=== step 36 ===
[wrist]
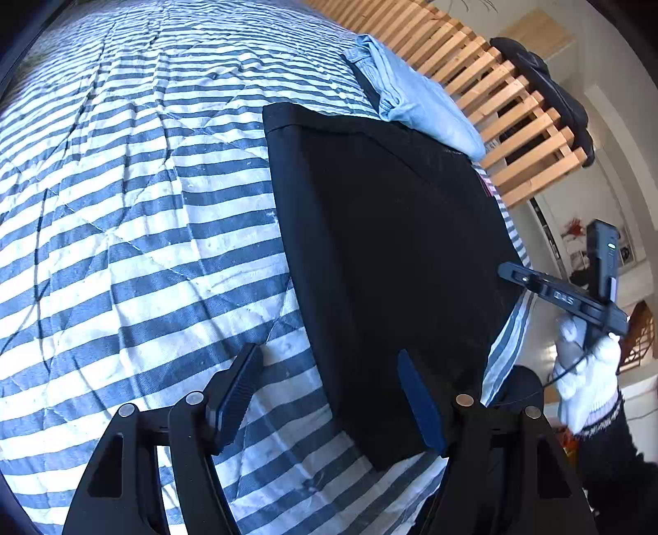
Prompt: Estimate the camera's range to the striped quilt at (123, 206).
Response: Estimated at 0.104 m.

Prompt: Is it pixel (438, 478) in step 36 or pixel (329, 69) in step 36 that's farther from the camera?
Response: Pixel (329, 69) in step 36 is further away.

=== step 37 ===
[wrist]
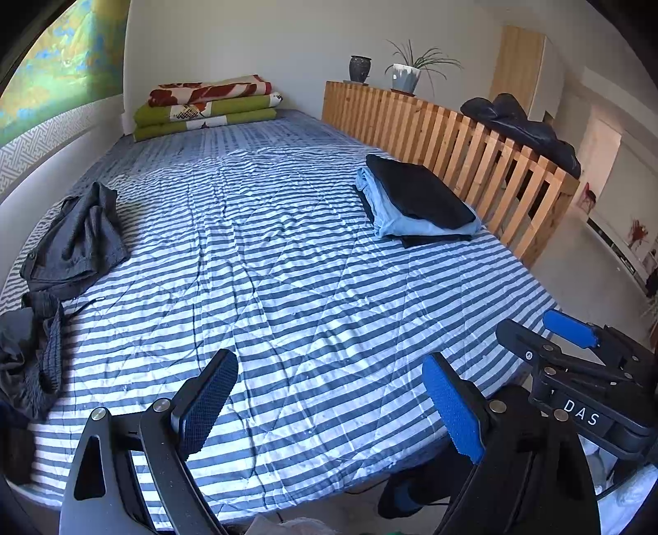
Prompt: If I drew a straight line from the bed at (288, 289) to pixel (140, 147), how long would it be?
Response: Straight line: 1.214 m.

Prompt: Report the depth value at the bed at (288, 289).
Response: It's 0.361 m away.

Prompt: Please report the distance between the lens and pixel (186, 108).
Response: It's about 0.892 m away.

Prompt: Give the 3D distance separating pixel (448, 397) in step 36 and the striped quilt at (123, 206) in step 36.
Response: Approximately 0.183 m.

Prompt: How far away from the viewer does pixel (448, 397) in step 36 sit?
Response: Estimated at 0.077 m.

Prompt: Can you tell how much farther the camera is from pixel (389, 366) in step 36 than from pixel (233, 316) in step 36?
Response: The gap is 0.030 m.

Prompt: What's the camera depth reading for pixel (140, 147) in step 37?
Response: Looks like 0.848 m.

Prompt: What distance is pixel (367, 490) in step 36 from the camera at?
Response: 0.120 m, roughly.

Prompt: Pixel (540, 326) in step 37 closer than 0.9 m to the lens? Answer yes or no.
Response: Yes

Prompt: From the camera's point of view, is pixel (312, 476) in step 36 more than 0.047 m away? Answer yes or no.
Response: Yes

